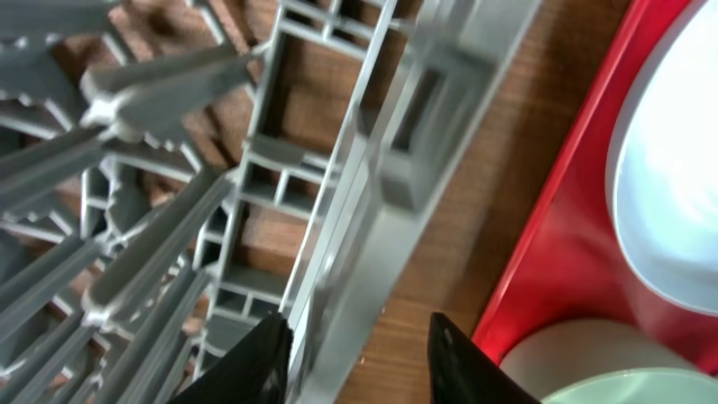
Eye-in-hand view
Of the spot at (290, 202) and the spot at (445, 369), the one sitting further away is the spot at (290, 202).
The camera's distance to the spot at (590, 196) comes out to 181 millimetres.
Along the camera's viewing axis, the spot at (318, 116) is 154 millimetres out.
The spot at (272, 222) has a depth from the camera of 175 millimetres.
